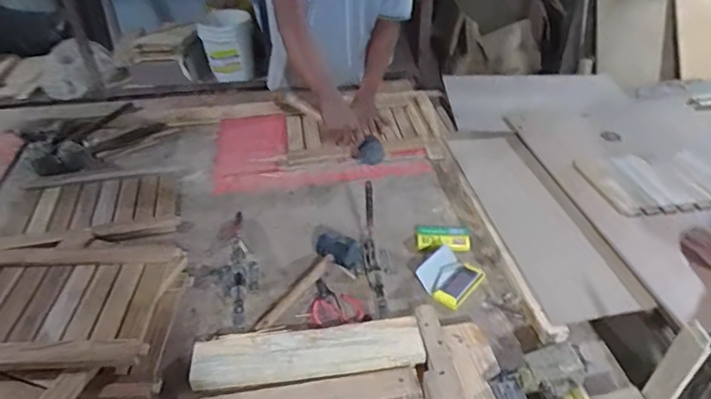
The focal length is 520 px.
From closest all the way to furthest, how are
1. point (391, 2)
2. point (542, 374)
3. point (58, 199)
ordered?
point (542, 374) < point (58, 199) < point (391, 2)

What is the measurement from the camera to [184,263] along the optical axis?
113.8 cm

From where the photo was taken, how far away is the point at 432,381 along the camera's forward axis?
2.893 ft

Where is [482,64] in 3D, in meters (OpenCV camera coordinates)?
(0.676, -0.724, 2.772)

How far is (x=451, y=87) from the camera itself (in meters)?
1.68

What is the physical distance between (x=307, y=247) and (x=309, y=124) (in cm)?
46.4

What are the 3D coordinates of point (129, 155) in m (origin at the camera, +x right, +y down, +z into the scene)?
(-0.633, -0.124, 1.452)

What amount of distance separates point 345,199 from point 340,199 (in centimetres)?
2.4

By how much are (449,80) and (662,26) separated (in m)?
1.42

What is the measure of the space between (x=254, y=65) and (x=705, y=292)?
2.04 meters

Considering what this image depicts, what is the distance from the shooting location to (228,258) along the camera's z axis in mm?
1141

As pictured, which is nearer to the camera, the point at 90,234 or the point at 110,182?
the point at 90,234

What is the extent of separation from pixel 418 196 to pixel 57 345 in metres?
0.86

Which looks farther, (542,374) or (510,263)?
(510,263)

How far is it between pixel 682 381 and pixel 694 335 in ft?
0.25

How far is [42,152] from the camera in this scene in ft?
4.54

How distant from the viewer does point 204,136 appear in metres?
1.52

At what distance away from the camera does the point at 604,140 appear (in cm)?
145.0

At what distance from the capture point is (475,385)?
886 millimetres

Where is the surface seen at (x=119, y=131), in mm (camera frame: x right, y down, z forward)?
(-677, -196, 1486)

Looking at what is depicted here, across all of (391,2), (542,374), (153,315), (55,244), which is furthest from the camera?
(391,2)

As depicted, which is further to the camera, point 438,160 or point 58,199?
point 438,160

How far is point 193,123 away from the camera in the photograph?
154.3 cm
